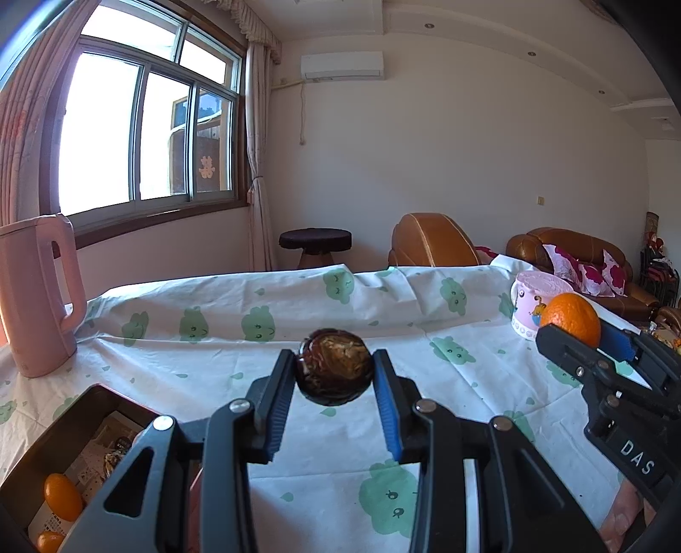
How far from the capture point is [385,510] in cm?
12.2

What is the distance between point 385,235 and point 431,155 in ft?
2.96

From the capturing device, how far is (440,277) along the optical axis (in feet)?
1.27

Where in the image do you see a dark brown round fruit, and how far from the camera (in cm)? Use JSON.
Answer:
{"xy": [335, 367], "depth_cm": 10.5}

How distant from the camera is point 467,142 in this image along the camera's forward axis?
1.93 meters

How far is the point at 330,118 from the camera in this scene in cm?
207.1

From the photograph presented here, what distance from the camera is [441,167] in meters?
2.07

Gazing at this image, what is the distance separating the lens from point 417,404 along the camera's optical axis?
0.255ft

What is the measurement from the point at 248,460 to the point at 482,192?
8.766 ft

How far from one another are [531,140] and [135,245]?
3380 mm

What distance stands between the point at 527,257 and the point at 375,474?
7.984 ft

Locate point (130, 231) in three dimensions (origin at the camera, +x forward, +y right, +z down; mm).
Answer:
(983, -1012, -297)

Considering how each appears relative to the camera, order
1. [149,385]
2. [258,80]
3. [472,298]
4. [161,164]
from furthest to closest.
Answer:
[258,80], [161,164], [472,298], [149,385]

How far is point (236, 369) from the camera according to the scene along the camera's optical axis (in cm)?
26.0

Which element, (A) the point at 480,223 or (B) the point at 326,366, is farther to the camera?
(A) the point at 480,223

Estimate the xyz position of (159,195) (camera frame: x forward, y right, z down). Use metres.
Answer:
(1.271, -1.074, -0.592)

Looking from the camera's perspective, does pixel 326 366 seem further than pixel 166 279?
No

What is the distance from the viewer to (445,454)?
0.181 feet
